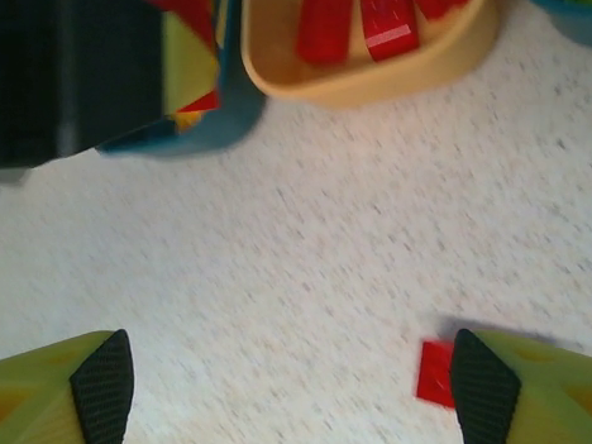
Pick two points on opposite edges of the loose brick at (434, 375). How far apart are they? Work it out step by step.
Physical size ≈ 3.2 cm
Edges: (434, 339), (434, 404)
Size in the image = 404 - 339 = 65 px
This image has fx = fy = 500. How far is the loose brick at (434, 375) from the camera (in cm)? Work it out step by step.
Depth = focal length * physical size / size in the image = 500 * 3.2 / 65 = 24.6 cm
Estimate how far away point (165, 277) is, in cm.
42.6
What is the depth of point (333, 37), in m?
0.352
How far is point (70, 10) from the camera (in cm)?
14.7
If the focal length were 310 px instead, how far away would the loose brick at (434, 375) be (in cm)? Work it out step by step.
Depth = focal length * physical size / size in the image = 310 * 3.2 / 65 = 15.3 cm
